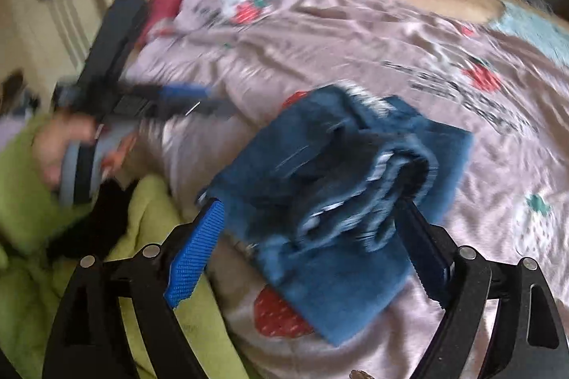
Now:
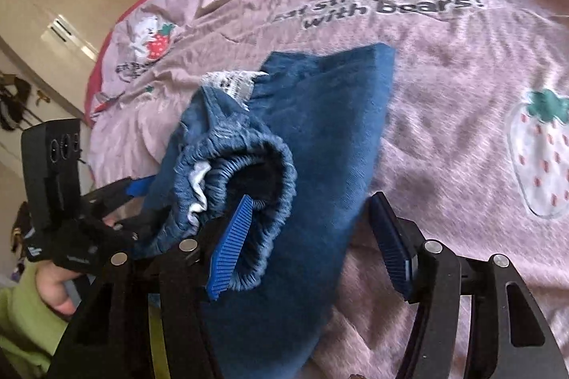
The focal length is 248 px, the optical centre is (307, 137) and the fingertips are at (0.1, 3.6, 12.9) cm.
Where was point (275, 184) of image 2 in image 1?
[404, 185]
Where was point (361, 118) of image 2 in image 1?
[454, 170]
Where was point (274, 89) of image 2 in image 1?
[398, 125]
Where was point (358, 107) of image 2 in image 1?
[453, 164]
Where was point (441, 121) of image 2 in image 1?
[485, 188]
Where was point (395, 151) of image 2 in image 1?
[461, 194]
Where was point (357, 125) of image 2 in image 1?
[451, 173]
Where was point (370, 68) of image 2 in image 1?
[463, 144]
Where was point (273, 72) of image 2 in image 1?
[397, 112]
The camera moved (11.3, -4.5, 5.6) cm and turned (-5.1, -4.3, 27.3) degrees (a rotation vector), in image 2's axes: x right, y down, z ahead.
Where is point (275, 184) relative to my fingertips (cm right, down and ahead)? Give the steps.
Match in image 1: (404, 185)
Lens distortion: too large to triangulate
Depth by eye ≈ 11.3 cm
Right of the camera = (x - centre x) * depth / focal length = (275 - 307) * 11.3 / 248 = -1.5 cm
Down from the camera = (y - centre y) * depth / focal length = (184 - 137) * 11.3 / 248 = 2.1 cm
From the fingertips = (right, down, depth) - fingertips = (-1.5, 2.1, 11.3) - (0.1, 3.6, 12.9) = (-1.6, -1.5, -1.6) cm
Between the fingers? no
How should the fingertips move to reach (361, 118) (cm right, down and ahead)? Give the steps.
Match in image 1: (454, 170)
Lens distortion: too large to triangulate
Depth by eye ≈ 12.4 cm
Right of the camera = (x - centre x) * depth / focal length = (361 - 307) * 12.4 / 248 = 2.7 cm
Down from the camera = (y - centre y) * depth / focal length = (118 - 137) * 12.4 / 248 = -0.9 cm
From the fingertips = (right, down, depth) - fingertips = (2.7, -0.9, 12.4) - (0.1, 3.6, 12.9) = (2.6, -4.5, -0.5) cm
Between the fingers? no
